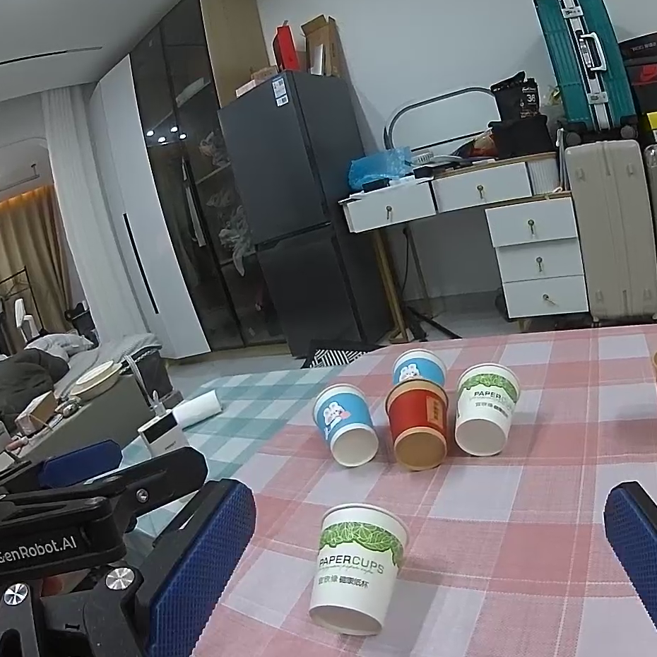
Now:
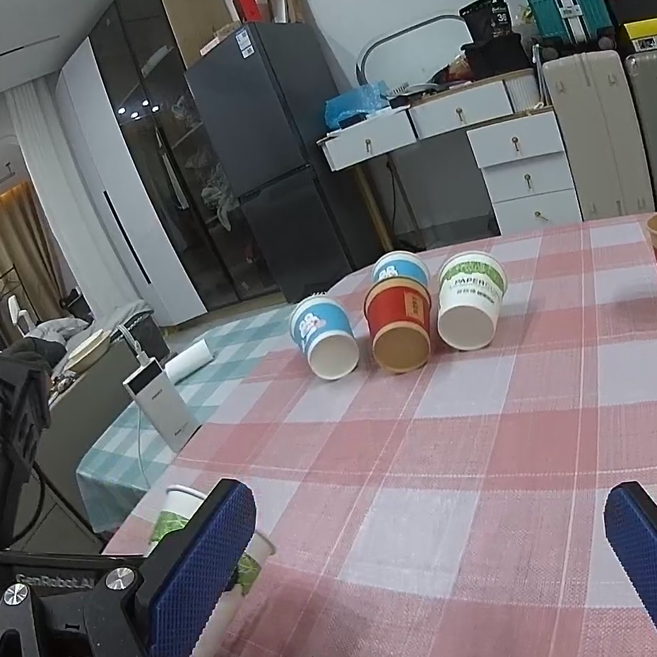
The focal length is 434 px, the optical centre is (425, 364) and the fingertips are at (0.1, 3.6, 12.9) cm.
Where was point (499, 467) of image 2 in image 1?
[503, 571]
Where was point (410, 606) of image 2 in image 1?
out of view
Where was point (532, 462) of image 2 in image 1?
[532, 569]
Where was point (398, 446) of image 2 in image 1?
[414, 542]
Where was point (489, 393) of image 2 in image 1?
[498, 502]
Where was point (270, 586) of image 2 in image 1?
[292, 655]
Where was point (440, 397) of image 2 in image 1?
[453, 499]
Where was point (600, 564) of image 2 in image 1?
out of view
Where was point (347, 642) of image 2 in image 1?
out of view
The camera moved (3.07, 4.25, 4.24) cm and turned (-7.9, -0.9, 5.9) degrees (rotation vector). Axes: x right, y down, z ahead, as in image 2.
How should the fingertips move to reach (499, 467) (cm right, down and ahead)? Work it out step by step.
In image 1: (503, 571)
Lens distortion: too large to triangulate
Depth ≈ 28.7 cm
Right of the camera ≈ 5.0 cm
Down from the camera ≈ 7.0 cm
From the fingertips = (right, down, depth) - fingertips = (5.0, 7.0, 28.7) - (0.1, 3.6, 12.9) = (4.9, 3.4, 15.8) cm
Between the fingers? no
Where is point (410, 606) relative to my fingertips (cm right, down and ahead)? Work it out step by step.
In image 1: out of view, so can't triangulate
Depth ≈ 21.9 cm
Right of the camera ≈ -0.8 cm
Down from the camera ≈ 13.8 cm
From the fingertips = (right, down, depth) - fingertips = (-0.8, 13.8, 21.9) - (0.1, 3.6, 12.9) = (-0.9, 10.2, 9.0) cm
Between the fingers? no
